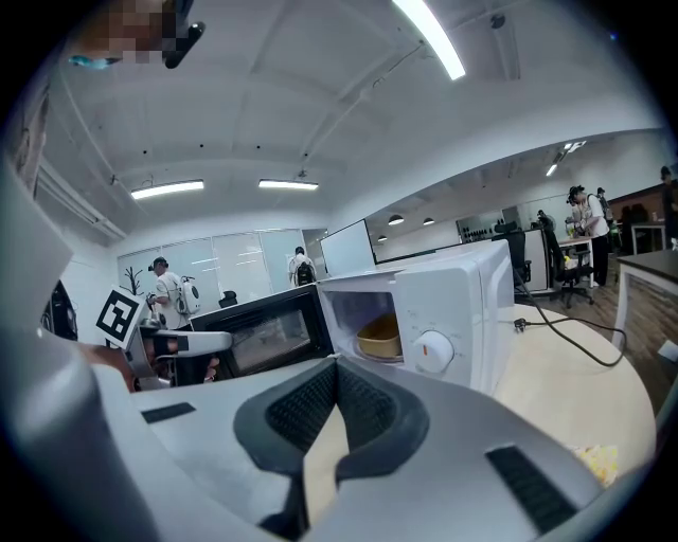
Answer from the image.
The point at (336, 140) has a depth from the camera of 2.58 meters.
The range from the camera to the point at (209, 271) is 2.77 meters.
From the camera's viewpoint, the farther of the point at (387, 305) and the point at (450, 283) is the point at (387, 305).
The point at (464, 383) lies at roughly 0.11 meters from the camera.
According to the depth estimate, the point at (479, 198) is 2.40 meters from the camera.
